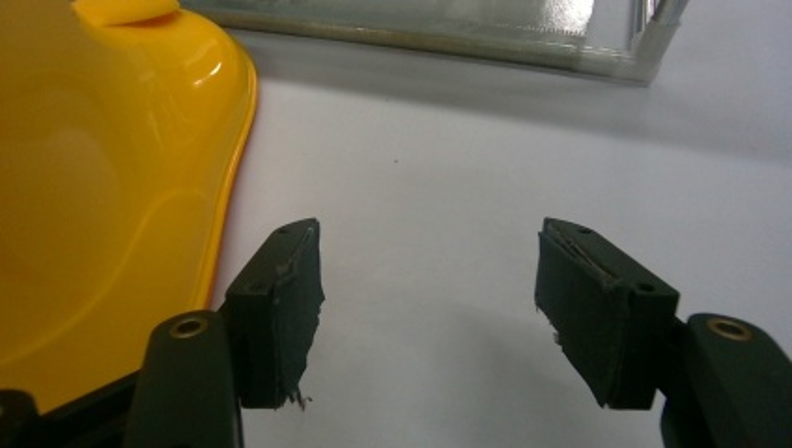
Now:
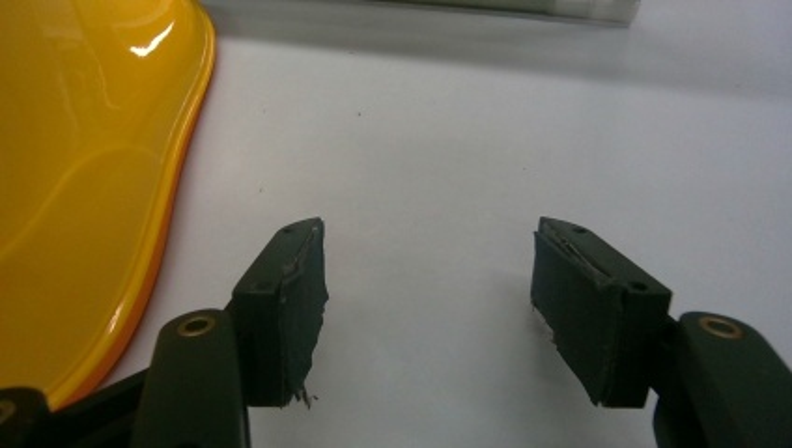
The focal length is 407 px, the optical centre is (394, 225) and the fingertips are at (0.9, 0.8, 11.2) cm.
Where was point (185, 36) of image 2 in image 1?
[231, 76]
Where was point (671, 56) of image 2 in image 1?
[689, 117]
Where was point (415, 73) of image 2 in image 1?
[448, 122]
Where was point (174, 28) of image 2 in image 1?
[222, 68]
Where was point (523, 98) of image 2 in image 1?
[551, 150]
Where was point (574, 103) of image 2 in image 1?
[598, 158]
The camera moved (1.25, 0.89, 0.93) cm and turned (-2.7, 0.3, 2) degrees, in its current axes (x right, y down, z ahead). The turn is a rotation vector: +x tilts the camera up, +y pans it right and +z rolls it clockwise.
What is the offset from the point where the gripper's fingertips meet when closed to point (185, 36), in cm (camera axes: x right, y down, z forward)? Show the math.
Same point in image 1: (231, 76)
Lens distortion: small
Without the rotation = (231, 76) rotated by (2.7, -0.3, -2) degrees = (220, 59)
Disparity in x = 220 - 185 = 35 px
Pixels from centre = 220 - 394 = -174 px
Depth = (focal length * move right - pixels from centre * move ahead) / disparity = (407 * 1.25 - (-174) * 0.93) / 35 = (508.75 - (-161.82)) / 35 = 670.57 / 35 = 19.2 cm
Right of the camera = (x - centre x) * depth / focal length = (185 - 394) * 19.2 / 407 = -9.9 cm
Down from the camera = (y - centre y) * depth / focal length = (36 - 225) * 19.2 / 407 = -8.9 cm
Offset = (right, down, depth) - fingertips = (-9.9, -8.9, 19.2) - (0.9, 0.8, 11.2) = (-10.8, -9.7, 8.0) cm
Would closing now pinch that exact spot? no
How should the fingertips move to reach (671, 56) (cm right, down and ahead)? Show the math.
Same point in image 1: (689, 117)
Lens distortion: small
Without the rotation = (689, 117) rotated by (2.7, -0.3, -2) degrees = (686, 86)
Disparity in y = 86 - 56 = 30 px
Pixels from centre = 86 - 225 = -139 px
Depth = (focal length * move down - pixels from centre * move ahead) / disparity = (407 * 0.89 - (-139) * 0.93) / 30 = (362.23 - (-129.27)) / 30 = 491.5 / 30 = 16.4 cm
Right of the camera ≈ 11.3 cm
Down from the camera ≈ -6.9 cm
Offset = (right, down, depth) - fingertips = (11.3, -6.9, 16.4) - (0.9, 0.8, 11.2) = (10.4, -7.7, 5.2) cm
Would closing now pinch that exact spot? no
